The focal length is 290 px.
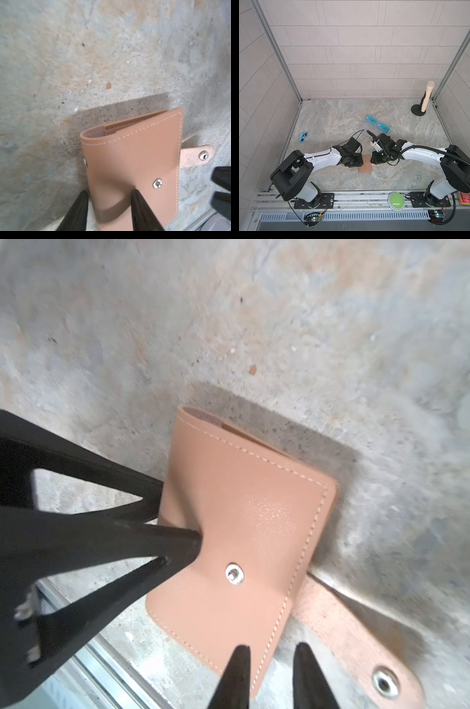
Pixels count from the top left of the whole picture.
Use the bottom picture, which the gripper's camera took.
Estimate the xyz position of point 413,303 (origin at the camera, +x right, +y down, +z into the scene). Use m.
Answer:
(0.055, -0.049, 0.087)

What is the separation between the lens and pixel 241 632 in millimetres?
124

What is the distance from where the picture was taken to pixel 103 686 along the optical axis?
24.7 cm

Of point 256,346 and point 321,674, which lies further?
point 256,346

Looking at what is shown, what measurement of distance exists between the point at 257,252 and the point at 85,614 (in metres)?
0.142

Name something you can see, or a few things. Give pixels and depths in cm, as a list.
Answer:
- closing strap (357, 643): 10.9 cm
- snap stud (234, 574): 12.2 cm

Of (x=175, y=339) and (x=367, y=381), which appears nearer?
(x=367, y=381)

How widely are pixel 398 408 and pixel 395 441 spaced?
1.0 centimetres

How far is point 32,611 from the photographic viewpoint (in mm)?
98

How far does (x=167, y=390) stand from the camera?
15.2cm

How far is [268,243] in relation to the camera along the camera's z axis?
0.111 metres

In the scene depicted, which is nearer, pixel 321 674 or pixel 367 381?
pixel 321 674

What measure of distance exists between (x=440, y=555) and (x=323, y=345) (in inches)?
3.16

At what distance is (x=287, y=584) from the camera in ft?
0.357

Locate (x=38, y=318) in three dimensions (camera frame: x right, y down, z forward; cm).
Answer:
(-12.1, -9.0, 20.5)

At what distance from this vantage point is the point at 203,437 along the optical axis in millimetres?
120

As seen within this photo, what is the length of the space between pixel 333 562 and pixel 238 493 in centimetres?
4.7

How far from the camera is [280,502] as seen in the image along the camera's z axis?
10.6 centimetres
